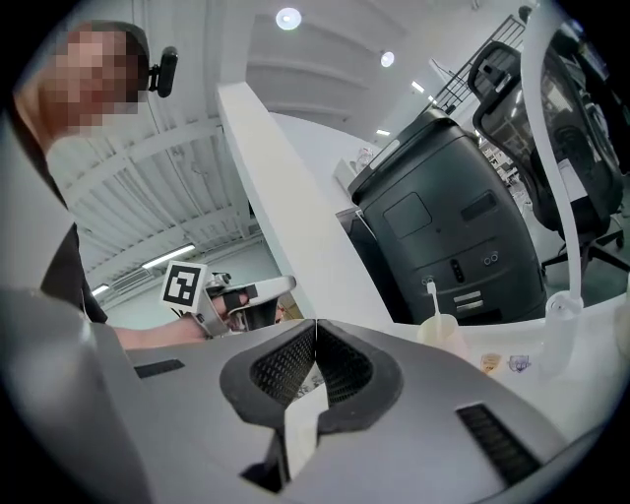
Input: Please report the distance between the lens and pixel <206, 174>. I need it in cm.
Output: 169.2
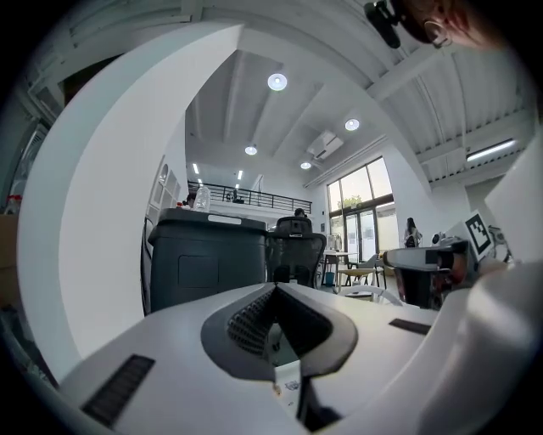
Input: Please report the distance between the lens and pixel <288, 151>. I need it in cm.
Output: 564.8
